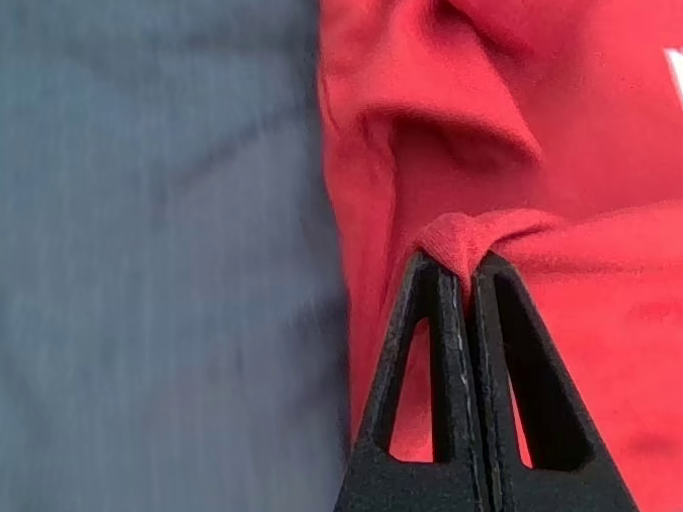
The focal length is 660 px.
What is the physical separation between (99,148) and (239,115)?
0.126ft

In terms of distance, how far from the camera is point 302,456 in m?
0.194

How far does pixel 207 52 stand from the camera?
0.190 metres

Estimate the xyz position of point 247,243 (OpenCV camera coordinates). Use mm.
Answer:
(-26, -3, 191)

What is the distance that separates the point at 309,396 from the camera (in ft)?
0.640

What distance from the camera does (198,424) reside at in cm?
18.9

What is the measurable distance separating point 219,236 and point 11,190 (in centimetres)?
5.3

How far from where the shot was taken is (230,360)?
190 millimetres

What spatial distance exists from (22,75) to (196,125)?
4.5 cm

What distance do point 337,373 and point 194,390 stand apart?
0.135 ft

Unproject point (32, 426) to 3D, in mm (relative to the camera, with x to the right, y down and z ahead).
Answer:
(-81, 45, 179)

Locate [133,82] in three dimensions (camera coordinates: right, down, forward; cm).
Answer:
(-5.6, -4.7, 18.6)

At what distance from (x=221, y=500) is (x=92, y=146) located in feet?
0.344

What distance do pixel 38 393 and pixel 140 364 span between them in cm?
2.6

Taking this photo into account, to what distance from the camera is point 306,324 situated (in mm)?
195

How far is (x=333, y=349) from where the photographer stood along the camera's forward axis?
0.196 meters

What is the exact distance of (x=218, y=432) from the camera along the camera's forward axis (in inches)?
7.47

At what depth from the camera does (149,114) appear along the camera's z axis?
0.612 ft
